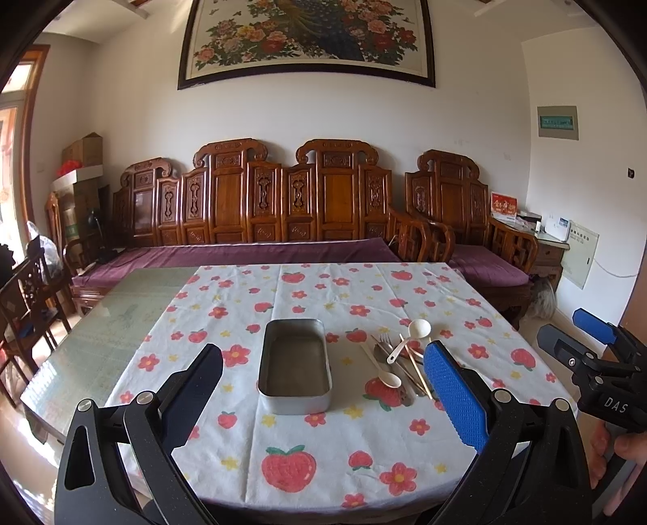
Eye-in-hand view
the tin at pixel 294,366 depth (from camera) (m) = 0.5
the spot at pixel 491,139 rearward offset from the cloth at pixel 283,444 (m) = 1.1
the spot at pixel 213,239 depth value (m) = 1.5
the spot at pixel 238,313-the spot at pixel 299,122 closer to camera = spot at pixel 238,313
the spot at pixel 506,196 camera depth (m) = 1.5
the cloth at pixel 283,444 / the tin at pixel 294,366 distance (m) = 0.2
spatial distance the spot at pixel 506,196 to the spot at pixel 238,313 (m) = 2.0
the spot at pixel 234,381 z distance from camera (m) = 0.4
